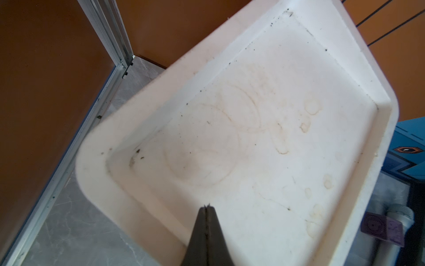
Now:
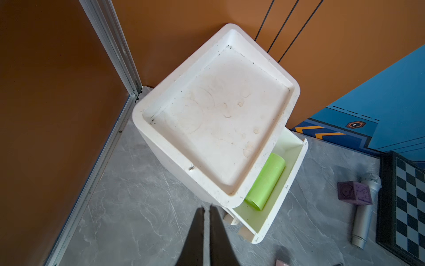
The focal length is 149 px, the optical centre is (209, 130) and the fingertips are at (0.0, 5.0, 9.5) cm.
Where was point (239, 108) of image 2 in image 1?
[302, 136]
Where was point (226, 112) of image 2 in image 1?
[281, 141]
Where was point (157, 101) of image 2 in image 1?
[150, 119]
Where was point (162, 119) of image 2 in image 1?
[158, 150]
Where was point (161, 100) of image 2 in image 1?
[159, 114]
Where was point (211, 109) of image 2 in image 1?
[254, 135]
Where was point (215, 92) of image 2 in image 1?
[262, 100]
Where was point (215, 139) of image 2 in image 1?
[258, 200]
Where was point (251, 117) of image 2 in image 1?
[321, 156]
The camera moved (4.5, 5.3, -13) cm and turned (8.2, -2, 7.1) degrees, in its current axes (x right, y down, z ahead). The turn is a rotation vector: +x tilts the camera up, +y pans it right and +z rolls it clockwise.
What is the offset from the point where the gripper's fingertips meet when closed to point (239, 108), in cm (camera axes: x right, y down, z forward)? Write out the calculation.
In image 1: (302, 136)
Lens distortion: small
Corrected for the turn = (302, 136) rotated by (-8.2, 2, -7.1) degrees = (312, 146)
Parallax in x = 312 - 239 = 73 px
Pixels from centre = 312 - 209 = 103 px
Depth = (focal length · move right - pixels from centre · move ahead) / parallax = (149 · 4.5 - 103 · (-13)) / 73 = (670.5 - (-1339)) / 73 = 2009.5 / 73 = 27.5 cm
Right of the camera ≈ 5.5 cm
Down from the camera ≈ -3.8 cm
Offset = (right, down, depth) - fingertips = (5.5, -3.8, 27.5) - (0.0, 5.0, 9.5) = (5.5, -8.8, 18.0) cm
Would closing now pinch that exact spot? no
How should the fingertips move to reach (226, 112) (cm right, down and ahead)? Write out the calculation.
In image 1: (281, 141)
Lens distortion: small
Corrected for the turn = (281, 141) rotated by (-8.2, 2, -7.1) degrees = (291, 153)
Parallax in x = 291 - 226 = 65 px
Pixels from centre = 291 - 209 = 82 px
Depth = (focal length · move right - pixels from centre · move ahead) / parallax = (149 · 4.5 - 82 · (-13)) / 65 = (670.5 - (-1066)) / 65 = 1736.5 / 65 = 26.7 cm
Right of the camera ≈ 3.2 cm
Down from the camera ≈ -3.1 cm
Offset = (right, down, depth) - fingertips = (3.2, -3.1, 26.7) - (0.0, 5.0, 9.5) = (3.2, -8.1, 17.2) cm
Would closing now pinch that exact spot? no
